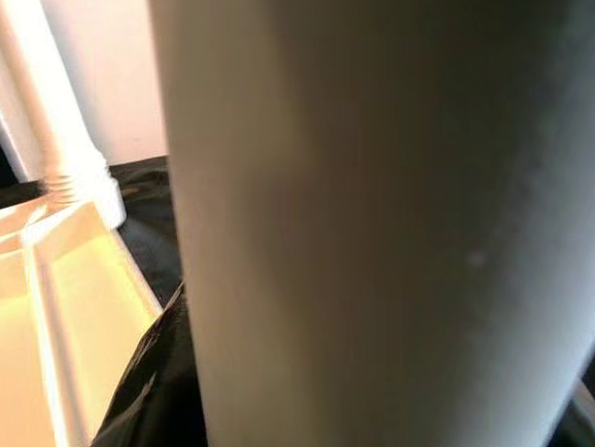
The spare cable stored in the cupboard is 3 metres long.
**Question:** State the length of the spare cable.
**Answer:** The spare cable is 3 metres long.

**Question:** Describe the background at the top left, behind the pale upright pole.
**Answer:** a plain, pale wall

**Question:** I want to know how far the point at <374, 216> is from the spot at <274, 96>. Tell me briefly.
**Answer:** It comes to 18 mm.

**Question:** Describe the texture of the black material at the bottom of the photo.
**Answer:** shiny and wrinkled

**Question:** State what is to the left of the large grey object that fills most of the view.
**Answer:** A pale plastic item with a pole and a wide, flat lower part is to its left.

